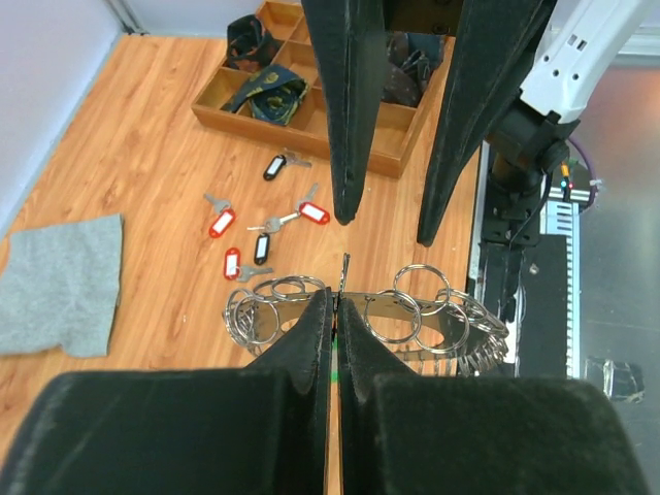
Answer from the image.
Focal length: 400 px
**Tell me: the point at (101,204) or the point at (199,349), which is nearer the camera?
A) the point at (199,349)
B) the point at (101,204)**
A

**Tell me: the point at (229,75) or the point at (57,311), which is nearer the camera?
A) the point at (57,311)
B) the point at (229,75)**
A

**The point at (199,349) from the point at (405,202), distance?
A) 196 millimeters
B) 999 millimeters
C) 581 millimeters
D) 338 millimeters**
D

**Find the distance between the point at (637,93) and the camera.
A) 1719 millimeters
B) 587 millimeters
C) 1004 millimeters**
B

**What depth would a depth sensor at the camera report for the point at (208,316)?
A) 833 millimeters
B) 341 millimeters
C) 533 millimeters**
C

